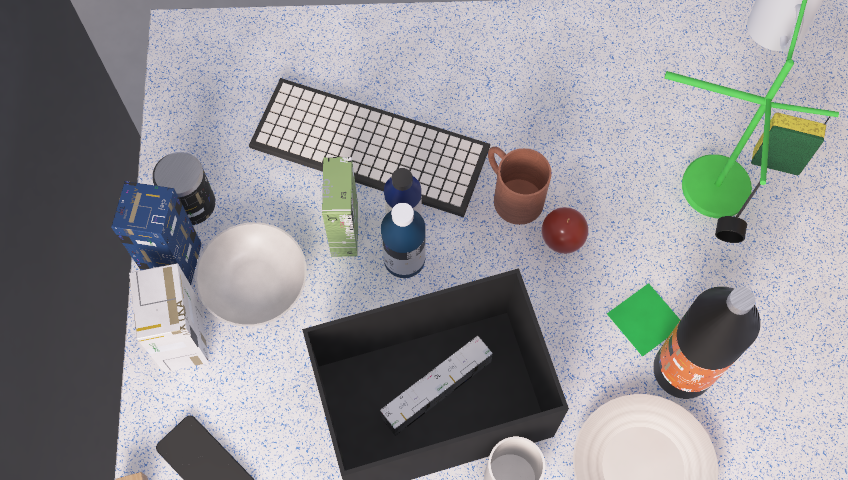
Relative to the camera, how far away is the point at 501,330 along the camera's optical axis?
1576 millimetres

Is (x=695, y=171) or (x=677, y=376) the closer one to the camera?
(x=677, y=376)

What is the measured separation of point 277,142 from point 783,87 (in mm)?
823

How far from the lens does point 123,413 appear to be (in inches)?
60.24

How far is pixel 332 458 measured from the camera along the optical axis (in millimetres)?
1506

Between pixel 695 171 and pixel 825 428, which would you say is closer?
pixel 825 428

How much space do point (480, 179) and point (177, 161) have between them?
1.519ft

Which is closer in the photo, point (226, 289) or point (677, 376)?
point (677, 376)

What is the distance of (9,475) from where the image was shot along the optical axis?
145.1 centimetres

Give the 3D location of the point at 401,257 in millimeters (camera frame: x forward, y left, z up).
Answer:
(1531, 32, -25)

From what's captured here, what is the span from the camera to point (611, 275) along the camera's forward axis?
161.2 cm

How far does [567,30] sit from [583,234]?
39.4cm

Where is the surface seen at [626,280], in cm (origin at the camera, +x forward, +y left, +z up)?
(160.9, -30.5, -6.1)

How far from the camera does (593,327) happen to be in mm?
1581

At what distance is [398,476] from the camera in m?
1.443

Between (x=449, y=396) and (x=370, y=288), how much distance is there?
203mm

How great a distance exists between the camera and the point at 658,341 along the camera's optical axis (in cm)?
157.0
